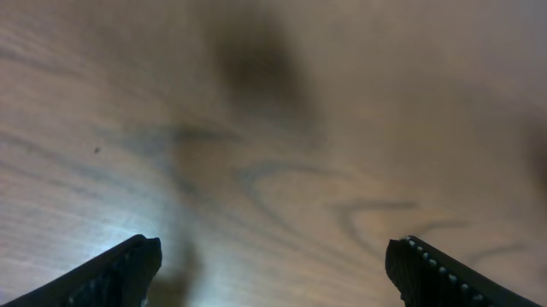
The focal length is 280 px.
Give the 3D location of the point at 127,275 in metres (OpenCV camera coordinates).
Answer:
(-0.044, 0.036, 0.082)

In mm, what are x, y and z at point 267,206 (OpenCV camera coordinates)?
(-8, 50, 266)

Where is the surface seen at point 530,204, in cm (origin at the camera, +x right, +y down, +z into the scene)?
(35.1, 6.9, 37.9)

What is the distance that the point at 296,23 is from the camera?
0.29 m

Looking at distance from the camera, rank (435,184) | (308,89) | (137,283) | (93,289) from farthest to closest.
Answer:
(435,184) → (308,89) → (137,283) → (93,289)

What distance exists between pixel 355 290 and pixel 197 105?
24.5cm

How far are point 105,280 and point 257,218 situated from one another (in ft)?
0.64

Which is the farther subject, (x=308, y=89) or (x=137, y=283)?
(x=308, y=89)

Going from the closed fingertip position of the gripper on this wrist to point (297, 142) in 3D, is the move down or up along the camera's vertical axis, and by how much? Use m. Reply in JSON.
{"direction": "up", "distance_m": 0.045}

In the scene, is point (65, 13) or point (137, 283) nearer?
point (137, 283)

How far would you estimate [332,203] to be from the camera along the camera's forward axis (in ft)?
0.94

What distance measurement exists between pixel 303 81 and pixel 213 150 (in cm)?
11.7

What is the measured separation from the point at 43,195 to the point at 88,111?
74mm

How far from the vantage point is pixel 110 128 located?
23.1 centimetres

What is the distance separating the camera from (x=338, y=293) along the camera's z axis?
28.2cm

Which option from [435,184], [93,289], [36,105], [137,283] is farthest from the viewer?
[435,184]

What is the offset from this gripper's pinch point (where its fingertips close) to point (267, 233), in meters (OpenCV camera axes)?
(-0.007, 0.042, 0.170)

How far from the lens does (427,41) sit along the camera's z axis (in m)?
0.34

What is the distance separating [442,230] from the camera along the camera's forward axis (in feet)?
1.08

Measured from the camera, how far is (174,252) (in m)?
0.24

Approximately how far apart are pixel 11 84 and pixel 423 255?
0.29 meters

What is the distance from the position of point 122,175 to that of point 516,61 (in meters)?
0.52

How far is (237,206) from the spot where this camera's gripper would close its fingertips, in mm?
167

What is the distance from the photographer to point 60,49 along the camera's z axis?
22.3 cm

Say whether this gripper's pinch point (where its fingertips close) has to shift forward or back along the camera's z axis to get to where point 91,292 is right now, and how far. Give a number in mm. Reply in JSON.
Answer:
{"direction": "back", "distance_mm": 29}

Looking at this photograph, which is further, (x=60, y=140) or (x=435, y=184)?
(x=435, y=184)

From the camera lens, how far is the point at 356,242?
29.3cm
